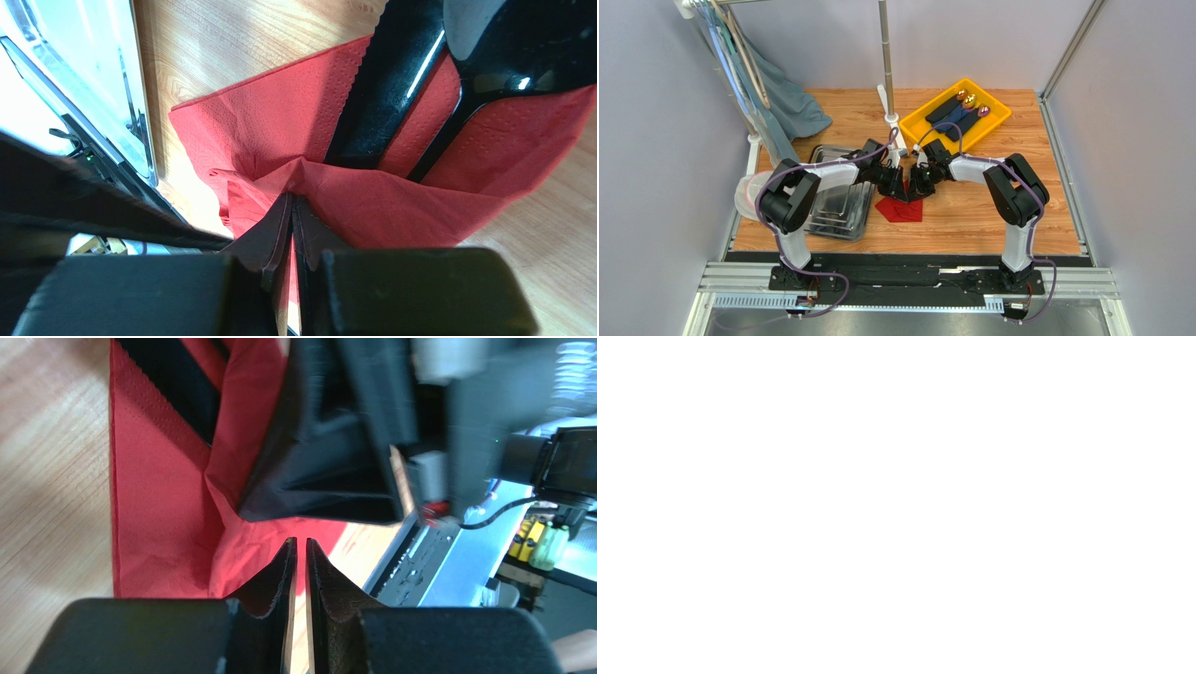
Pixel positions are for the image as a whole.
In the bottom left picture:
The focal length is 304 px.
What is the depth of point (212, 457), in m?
0.14
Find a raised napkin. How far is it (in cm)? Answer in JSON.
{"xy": [154, 513], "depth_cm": 13.0}
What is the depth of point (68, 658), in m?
0.03
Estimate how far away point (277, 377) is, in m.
0.14
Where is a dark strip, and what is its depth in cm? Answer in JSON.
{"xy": [185, 387], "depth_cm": 12.1}
